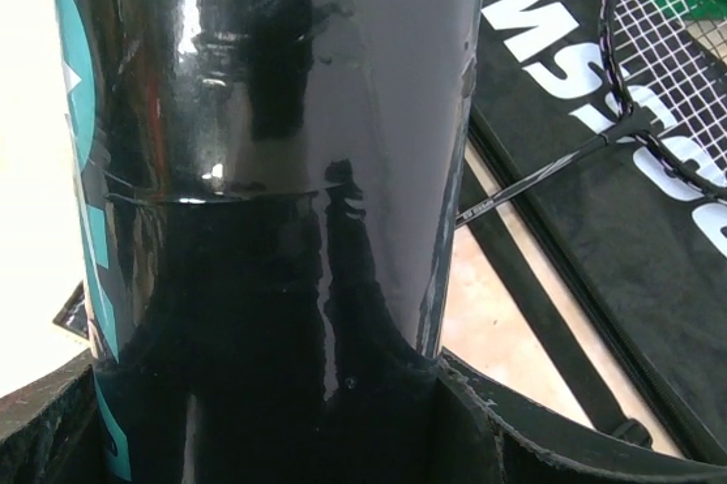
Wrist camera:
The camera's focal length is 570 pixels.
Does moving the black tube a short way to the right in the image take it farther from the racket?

no

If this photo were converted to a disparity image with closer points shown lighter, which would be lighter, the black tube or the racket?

the black tube

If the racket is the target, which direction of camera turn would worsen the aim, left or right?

left

